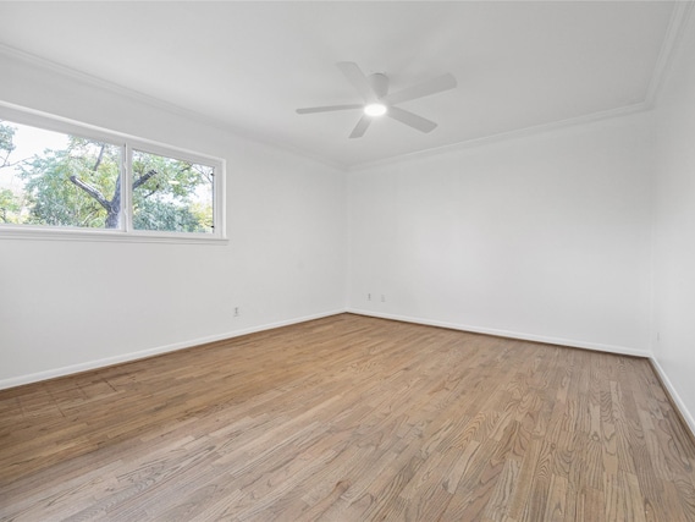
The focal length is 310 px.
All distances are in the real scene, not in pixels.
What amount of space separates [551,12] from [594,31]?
0.42m

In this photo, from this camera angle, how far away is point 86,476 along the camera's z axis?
146cm

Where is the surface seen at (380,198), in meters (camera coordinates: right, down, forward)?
(0.55, -1.04, 5.11)

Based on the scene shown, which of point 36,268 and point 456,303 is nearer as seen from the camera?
point 36,268

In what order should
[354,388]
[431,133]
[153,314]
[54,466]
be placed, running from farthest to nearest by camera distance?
1. [431,133]
2. [153,314]
3. [354,388]
4. [54,466]

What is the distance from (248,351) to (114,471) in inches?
71.3

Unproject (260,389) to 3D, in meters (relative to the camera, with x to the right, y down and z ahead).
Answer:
(-0.67, 0.99, 2.39)

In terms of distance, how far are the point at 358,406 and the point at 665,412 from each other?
2023mm

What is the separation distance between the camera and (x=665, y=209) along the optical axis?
8.27 ft

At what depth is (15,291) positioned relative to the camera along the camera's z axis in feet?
7.88

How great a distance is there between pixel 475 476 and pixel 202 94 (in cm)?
361

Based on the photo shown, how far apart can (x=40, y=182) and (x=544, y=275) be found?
16.6ft

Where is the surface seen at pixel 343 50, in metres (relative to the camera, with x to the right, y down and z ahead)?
(-0.03, -1.55, 2.26)

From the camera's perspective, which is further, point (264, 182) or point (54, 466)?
point (264, 182)

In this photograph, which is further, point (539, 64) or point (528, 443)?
point (539, 64)

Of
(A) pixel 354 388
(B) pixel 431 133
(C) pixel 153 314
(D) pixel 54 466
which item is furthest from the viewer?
(B) pixel 431 133

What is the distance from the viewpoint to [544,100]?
9.80 ft

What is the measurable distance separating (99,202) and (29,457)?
7.02 ft

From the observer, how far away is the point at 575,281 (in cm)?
342

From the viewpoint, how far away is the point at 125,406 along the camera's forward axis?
2128mm

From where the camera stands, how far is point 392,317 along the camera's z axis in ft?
16.3

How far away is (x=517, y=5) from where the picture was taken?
184 cm

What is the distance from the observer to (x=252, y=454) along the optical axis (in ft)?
5.28
